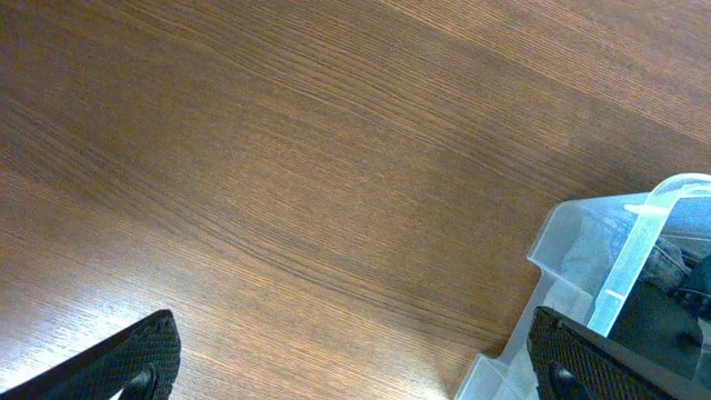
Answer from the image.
Operator: Looking at the image, is the container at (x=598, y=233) situated on the gripper's left or right?
Robot: right
Operator: if the hand moves 8 cm straight ahead, does it still fall short of the container
Reply YES or NO.
Robot: YES
